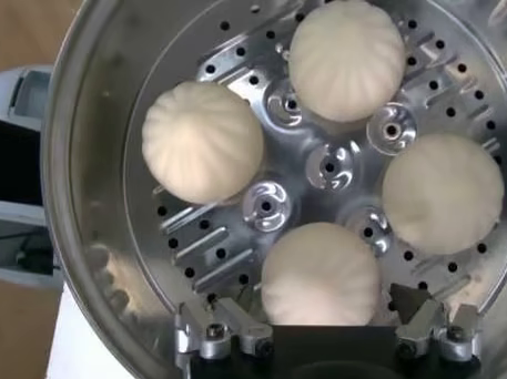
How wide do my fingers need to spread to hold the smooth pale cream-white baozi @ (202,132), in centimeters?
7.2 centimeters
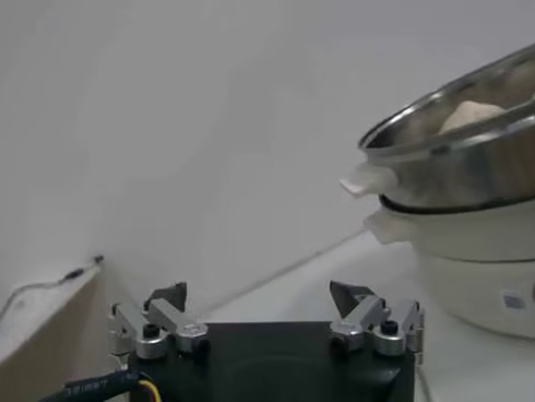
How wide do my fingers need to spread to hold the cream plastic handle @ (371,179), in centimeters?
6.0 centimeters
